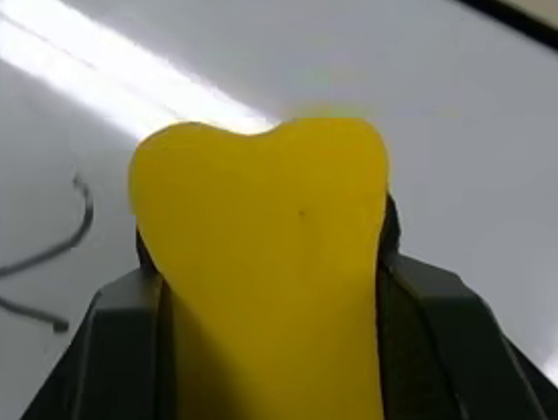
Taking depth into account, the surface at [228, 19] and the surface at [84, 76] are 0.032 m apart.
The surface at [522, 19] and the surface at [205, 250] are 0.095 m apart.
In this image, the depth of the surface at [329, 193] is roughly 0.092 m.
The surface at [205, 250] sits 0.090 m from the camera.
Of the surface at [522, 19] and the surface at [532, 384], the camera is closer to the surface at [532, 384].
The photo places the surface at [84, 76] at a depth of 0.161 m.
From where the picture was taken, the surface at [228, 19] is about 0.160 m away.
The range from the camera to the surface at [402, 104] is 0.154 m.
